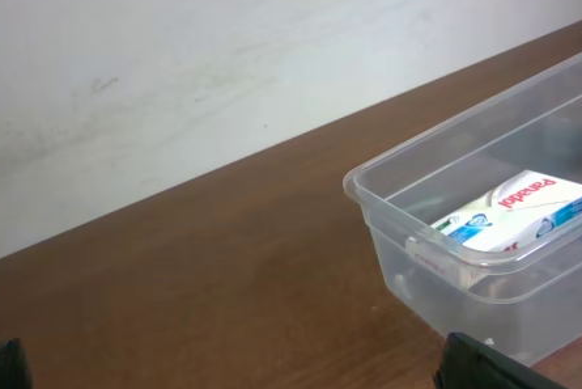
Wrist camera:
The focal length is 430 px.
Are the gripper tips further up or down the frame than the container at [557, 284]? In the frame, the gripper tips appear further down.
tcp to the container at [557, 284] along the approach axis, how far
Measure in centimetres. Around 10.7 centimetres to go.
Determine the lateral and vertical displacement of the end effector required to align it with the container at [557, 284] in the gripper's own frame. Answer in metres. Shift 0.166 metres to the right and 0.059 metres down.
